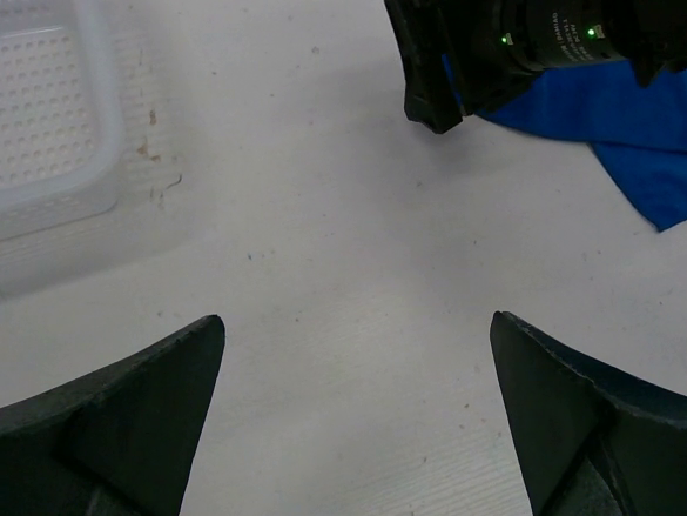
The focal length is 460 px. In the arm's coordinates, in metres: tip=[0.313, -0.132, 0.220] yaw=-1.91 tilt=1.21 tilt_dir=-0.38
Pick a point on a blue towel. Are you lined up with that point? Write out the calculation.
Blue towel: pixel (672, 140)
Where the gripper would land, going straight down: (337, 375)
Error right in the image ≈ 0.325 m
Error up in the image ≈ 0.230 m
Image right, in the arm's axes = (cos(yaw), sin(yaw)) = (cos(-1.91), sin(-1.91)) = (-0.333, -0.943)
Image up, in the arm's axes = (-sin(yaw), cos(yaw)) = (0.943, -0.333)
Move = error right × image right + error up × image up = 0.325 × (-0.333, -0.943) + 0.230 × (0.943, -0.333) = (0.109, -0.383) m
Goal = tip + move = (0.313, -0.132) + (0.109, -0.383) = (0.422, -0.515) m
Distance to move = √(0.109² + (-0.383)²) = 0.398 m
Lined up (within 0.02 m)? 0.398 ≥ 0.02, so no
